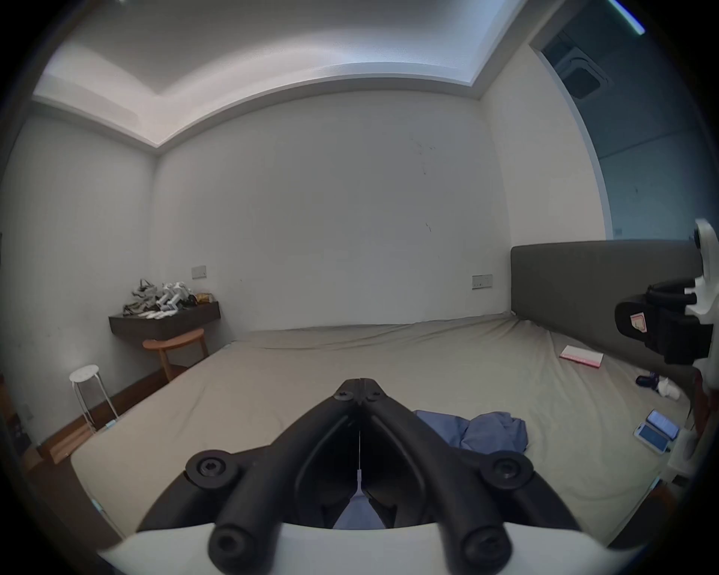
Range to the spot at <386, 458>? approximately 6.7 centimetres
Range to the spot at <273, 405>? approximately 60.2 centimetres
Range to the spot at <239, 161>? approximately 131.4 centimetres
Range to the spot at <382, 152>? approximately 128.8 centimetres
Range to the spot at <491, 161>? approximately 125.8 centimetres
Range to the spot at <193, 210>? approximately 136.3 centimetres
